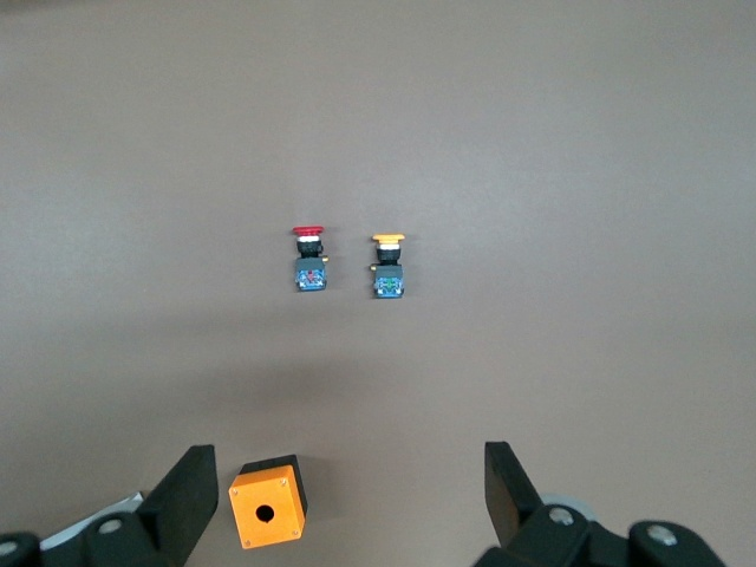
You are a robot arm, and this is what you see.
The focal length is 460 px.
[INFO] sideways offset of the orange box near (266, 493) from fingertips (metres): 0.121 to the left
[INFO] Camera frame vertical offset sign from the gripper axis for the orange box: down
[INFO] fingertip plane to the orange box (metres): 0.349
